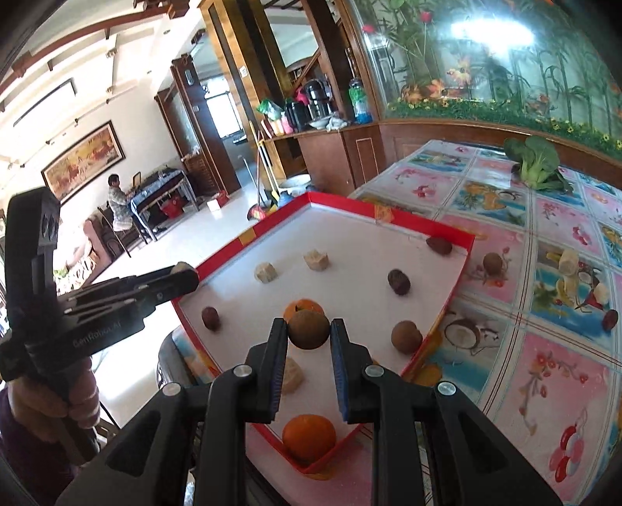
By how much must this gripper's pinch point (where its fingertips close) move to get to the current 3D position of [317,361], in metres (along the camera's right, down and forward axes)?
(0.006, 0.042, 0.051)

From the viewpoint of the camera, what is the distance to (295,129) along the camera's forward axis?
1555 mm

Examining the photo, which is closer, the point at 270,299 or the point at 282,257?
the point at 270,299

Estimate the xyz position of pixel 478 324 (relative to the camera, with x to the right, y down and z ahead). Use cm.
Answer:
(14.7, 5.3, 16.4)

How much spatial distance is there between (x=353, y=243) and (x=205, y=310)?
18.7 cm

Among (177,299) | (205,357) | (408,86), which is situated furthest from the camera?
(408,86)

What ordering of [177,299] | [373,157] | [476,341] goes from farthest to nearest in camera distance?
[373,157] > [177,299] > [476,341]

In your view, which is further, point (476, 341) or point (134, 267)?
point (134, 267)

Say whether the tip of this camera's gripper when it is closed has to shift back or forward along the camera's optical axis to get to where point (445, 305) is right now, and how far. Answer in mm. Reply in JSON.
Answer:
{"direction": "forward", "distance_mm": 31}

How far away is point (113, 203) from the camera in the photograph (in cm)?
248.1

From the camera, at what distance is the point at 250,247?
13.11 inches

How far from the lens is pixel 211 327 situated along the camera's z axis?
23.1cm

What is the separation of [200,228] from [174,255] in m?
0.52

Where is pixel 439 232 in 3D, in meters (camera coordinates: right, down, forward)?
(0.148, -0.035, 0.240)

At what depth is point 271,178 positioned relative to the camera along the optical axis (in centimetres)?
211.8

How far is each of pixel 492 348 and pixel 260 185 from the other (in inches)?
98.01

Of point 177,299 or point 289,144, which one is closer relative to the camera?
point 177,299

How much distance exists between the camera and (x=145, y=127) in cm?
334.1

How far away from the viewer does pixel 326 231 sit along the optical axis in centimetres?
32.0

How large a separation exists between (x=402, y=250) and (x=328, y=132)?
137.8cm

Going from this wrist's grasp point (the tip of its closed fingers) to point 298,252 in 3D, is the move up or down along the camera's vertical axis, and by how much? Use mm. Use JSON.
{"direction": "up", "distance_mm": 50}

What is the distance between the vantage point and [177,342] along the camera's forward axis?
0.24 metres

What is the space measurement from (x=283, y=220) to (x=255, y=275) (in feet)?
0.41

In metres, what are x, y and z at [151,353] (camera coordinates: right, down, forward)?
(-1.117, 0.639, 1.346)

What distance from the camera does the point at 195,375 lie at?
202 millimetres

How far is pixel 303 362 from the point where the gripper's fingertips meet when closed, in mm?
70

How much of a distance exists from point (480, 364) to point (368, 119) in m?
1.51
